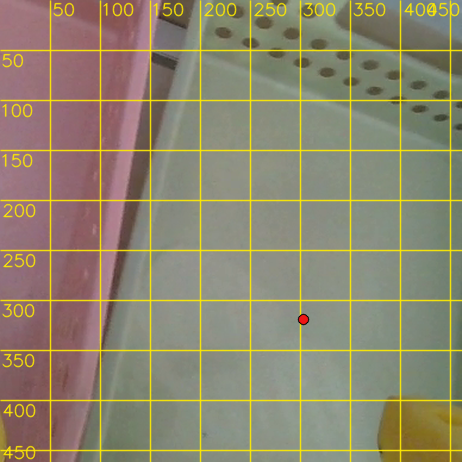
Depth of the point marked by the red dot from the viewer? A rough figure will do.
24 centimetres
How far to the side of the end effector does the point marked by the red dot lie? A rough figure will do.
right by 6 centimetres
